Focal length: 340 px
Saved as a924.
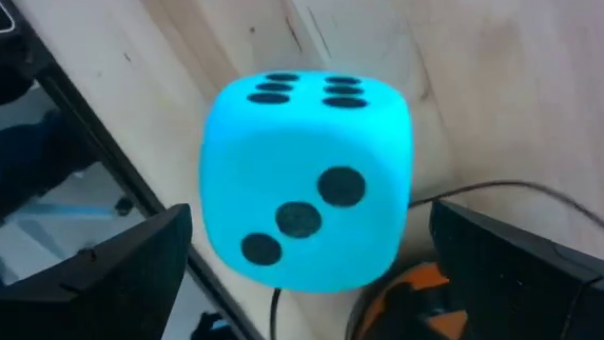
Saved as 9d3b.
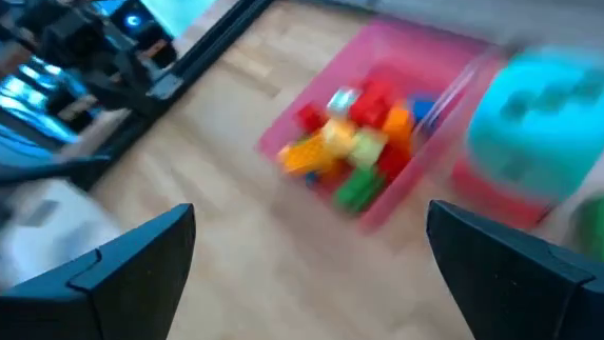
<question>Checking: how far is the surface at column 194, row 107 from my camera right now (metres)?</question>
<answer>About 0.661 meters</answer>
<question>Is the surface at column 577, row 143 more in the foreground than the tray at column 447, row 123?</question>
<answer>Yep</answer>
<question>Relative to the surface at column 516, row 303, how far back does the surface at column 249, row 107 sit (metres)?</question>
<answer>About 0.521 meters</answer>
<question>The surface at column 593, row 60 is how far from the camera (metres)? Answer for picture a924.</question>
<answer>About 0.169 meters</answer>
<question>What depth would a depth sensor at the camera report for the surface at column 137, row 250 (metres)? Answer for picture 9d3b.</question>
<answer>About 0.072 meters</answer>
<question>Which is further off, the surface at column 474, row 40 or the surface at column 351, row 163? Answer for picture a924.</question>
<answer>The surface at column 474, row 40</answer>
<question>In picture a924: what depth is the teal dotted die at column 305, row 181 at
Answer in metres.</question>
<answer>About 0.124 meters</answer>
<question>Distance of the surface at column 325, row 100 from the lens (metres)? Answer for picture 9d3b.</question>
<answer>About 0.499 meters</answer>
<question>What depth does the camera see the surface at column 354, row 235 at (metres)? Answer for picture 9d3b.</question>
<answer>About 0.420 meters</answer>
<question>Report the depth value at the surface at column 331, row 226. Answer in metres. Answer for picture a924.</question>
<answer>About 0.131 meters</answer>
